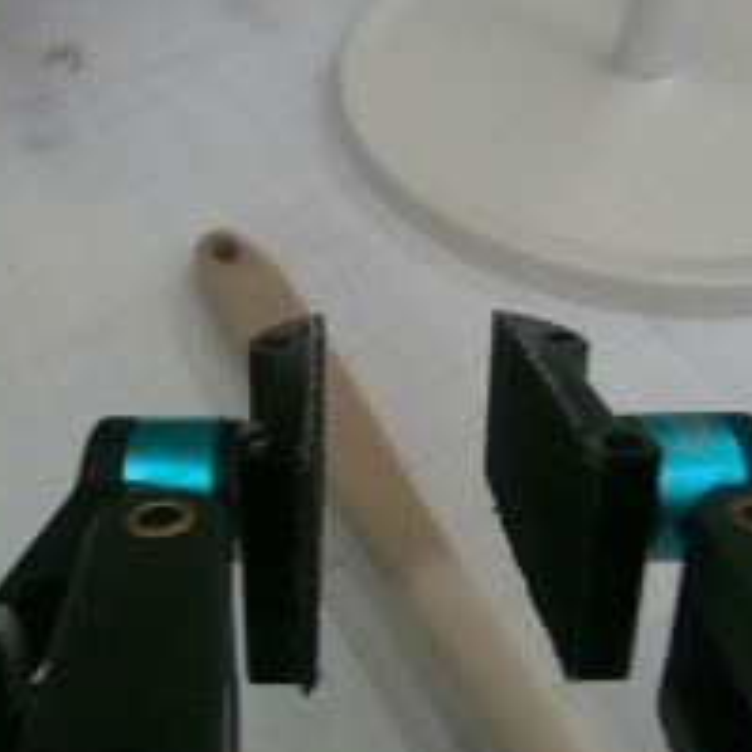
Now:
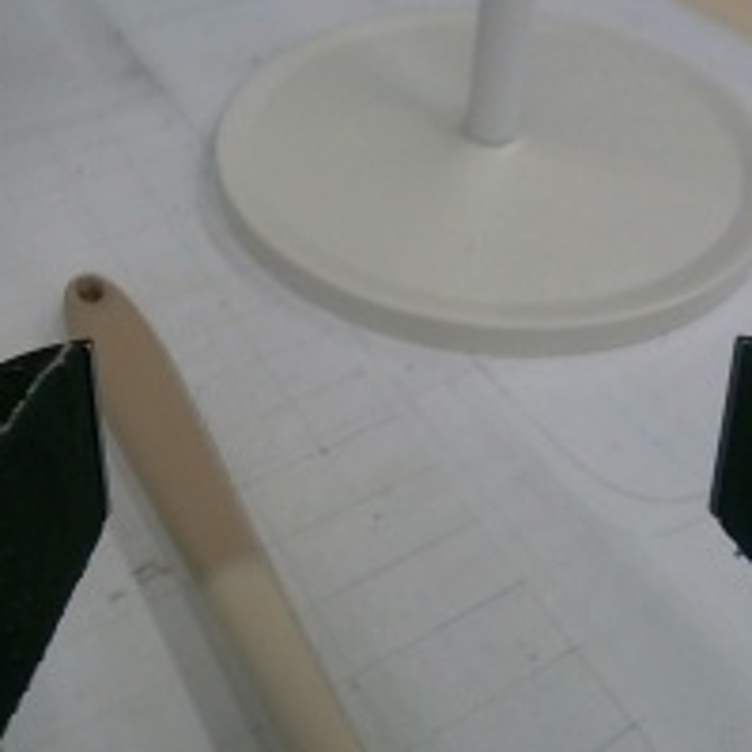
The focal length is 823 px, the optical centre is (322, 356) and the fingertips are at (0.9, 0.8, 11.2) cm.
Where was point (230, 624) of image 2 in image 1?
[425, 621]
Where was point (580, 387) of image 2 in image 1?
out of view
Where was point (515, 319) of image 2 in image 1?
[701, 276]
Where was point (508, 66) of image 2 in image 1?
out of view
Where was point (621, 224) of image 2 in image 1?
out of view
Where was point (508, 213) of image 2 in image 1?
[677, 155]
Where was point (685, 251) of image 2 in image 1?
out of view
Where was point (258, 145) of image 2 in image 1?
[387, 84]
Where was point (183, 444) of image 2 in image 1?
[348, 420]
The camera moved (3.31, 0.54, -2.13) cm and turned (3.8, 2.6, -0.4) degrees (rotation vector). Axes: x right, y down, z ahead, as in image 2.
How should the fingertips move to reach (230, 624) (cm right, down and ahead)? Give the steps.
Same point in image 1: (425, 621)
Lens distortion: small
Corrected for the turn = (425, 621) rotated by (-3.8, -2.6, 0.4) degrees = (387, 682)
Shift in x = 387 − 230 = 157 px
Pixels from centre = 387 − 322 = 65 px
Depth = (focal length × move right − pixels from centre × move ahead) ÷ shift = (823 × 3.31 − 65 × (-2.13)) ÷ 157 = (2724.13 − (-138.45)) ÷ 157 = 2862.58 ÷ 157 = 18.2 cm
Right of the camera = (x − centre x) × depth ÷ focal length = (230 − 322) × 18.2 ÷ 823 = -2.0 cm
Down from the camera = (y − centre y) × depth ÷ focal length = (624 − 356) × 18.2 ÷ 823 = 5.9 cm
Offset = (right, down, depth) − fingertips = (-2.0, 5.9, 18.2) − (0.9, 0.8, 11.2) = (-2.9, 5.1, 7.0) cm
Is that point where the fingertips would close? no
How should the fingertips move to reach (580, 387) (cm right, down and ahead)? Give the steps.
Same point in image 1: out of view, so can't triangulate
Estimated depth ≈ 23.8 cm
Right of the camera = (x − centre x) × depth ÷ focal length = (580 − 322) × 23.8 ÷ 823 = 7.5 cm
Down from the camera = (y − centre y) × depth ÷ focal length = (387 − 356) × 23.8 ÷ 823 = 0.9 cm
Offset = (right, down, depth) − fingertips = (7.5, 0.9, 23.8) − (0.9, 0.8, 11.2) = (6.6, 0.1, 12.6) cm
Is that point where the fingertips would close? no
